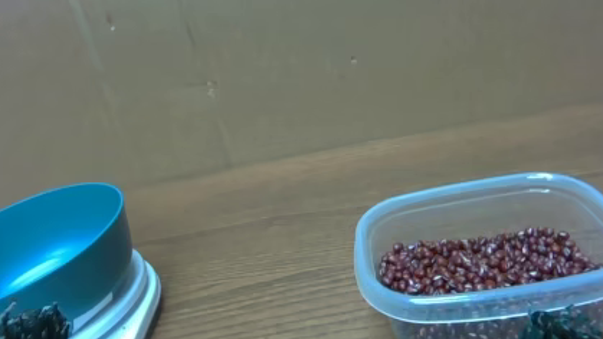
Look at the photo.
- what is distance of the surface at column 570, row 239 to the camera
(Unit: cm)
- 31.8 cm
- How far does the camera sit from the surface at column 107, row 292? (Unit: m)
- 0.352 m
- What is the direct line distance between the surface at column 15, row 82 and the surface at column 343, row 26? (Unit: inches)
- 17.6 in
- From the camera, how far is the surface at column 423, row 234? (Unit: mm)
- 343 mm
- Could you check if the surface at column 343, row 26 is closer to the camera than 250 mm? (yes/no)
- No
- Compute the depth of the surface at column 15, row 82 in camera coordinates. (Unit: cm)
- 62.6 cm
